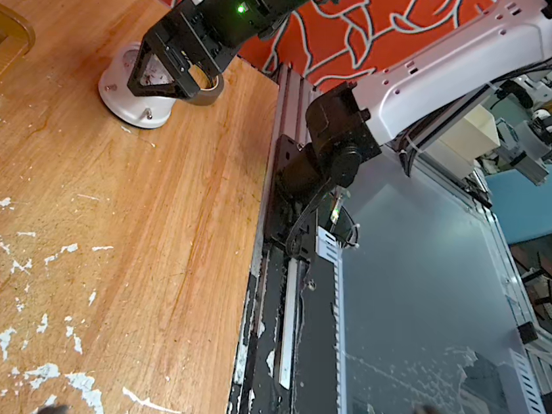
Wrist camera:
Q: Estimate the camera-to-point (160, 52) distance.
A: about 38.7 cm
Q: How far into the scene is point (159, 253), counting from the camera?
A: about 41.5 cm
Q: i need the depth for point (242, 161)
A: about 57.3 cm
